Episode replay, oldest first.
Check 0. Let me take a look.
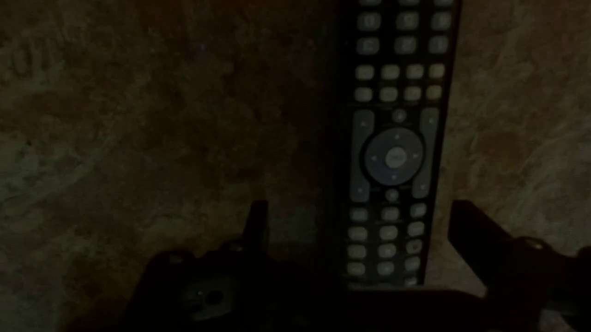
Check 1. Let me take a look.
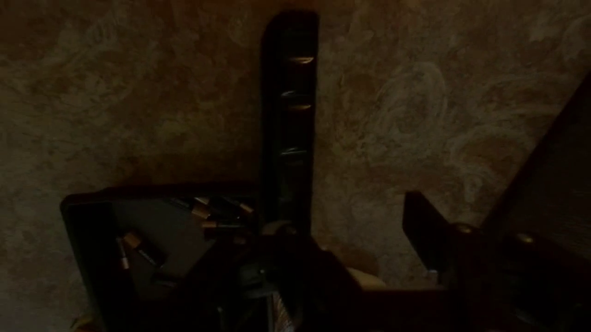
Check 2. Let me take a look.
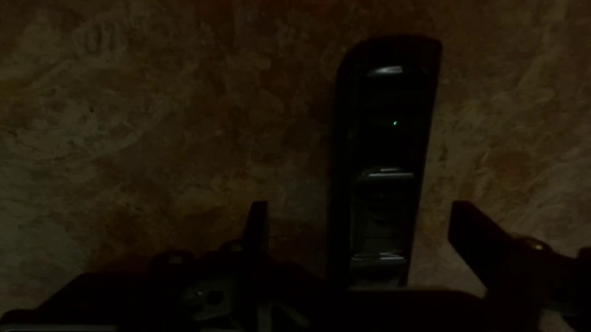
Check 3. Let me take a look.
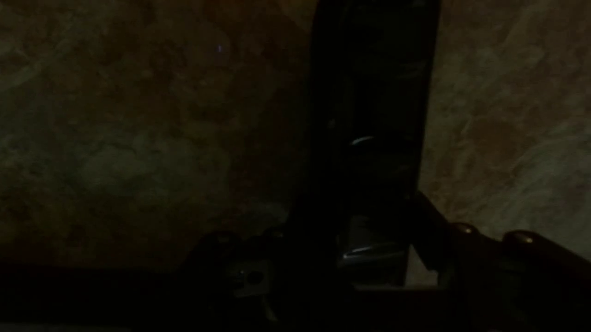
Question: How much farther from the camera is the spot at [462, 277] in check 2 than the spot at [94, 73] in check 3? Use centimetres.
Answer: 8.5 cm

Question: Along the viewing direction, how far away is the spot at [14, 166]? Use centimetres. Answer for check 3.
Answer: 14.9 cm

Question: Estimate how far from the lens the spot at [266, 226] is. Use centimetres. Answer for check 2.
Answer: 14.4 cm

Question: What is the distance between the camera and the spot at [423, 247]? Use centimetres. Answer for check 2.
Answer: 21.4 cm

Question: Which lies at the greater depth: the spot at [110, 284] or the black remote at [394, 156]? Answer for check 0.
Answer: the spot at [110, 284]

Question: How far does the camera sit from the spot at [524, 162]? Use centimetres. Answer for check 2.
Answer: 19.0 cm

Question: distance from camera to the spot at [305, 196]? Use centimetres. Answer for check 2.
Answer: 19.6 cm

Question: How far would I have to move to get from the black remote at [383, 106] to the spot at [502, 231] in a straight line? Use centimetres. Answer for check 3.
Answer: 11.4 cm

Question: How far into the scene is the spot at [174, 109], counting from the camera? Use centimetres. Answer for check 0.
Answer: 15.1 cm

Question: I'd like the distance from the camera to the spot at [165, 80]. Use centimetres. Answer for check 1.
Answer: 29.7 cm

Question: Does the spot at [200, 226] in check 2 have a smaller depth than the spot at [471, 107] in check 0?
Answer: nope

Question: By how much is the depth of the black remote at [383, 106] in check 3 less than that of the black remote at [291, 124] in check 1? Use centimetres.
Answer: 15.0 cm

